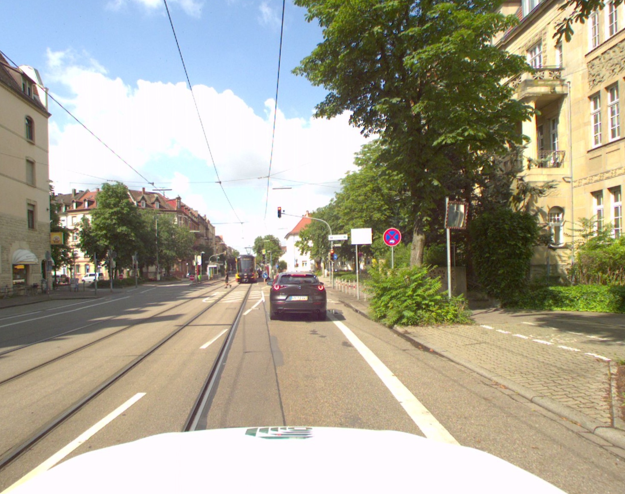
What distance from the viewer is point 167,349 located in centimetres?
790

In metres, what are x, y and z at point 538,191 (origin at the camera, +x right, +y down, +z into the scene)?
(9.13, -2.17, 18.18)

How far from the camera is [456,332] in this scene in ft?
33.2

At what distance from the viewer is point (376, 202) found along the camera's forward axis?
1499 inches

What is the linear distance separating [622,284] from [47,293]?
36291 mm

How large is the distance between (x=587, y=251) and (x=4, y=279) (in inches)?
1316

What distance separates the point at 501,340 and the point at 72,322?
1300 cm

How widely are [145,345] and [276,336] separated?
2.94m

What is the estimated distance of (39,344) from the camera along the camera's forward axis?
865 cm

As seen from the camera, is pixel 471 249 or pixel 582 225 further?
pixel 582 225

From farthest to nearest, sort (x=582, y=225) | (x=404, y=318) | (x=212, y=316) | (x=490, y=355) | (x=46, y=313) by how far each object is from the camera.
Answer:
(x=582, y=225) > (x=46, y=313) > (x=212, y=316) > (x=404, y=318) > (x=490, y=355)

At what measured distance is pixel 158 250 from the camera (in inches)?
2753

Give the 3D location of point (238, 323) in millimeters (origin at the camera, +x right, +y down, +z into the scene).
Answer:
(-2224, 2207, 11658)

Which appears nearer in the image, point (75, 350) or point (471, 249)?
point (75, 350)

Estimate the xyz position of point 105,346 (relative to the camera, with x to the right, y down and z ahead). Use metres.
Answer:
(-4.46, 2.11, 8.31)

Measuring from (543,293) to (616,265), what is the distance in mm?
4691

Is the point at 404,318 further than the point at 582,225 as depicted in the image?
No

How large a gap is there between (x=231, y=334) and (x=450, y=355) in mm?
4877

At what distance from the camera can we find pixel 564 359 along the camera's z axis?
6924mm

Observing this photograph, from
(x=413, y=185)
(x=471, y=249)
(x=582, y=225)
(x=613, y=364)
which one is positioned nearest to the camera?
(x=613, y=364)

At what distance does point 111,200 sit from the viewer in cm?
4984

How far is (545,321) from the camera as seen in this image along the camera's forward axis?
1089cm

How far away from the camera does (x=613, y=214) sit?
58.7 ft
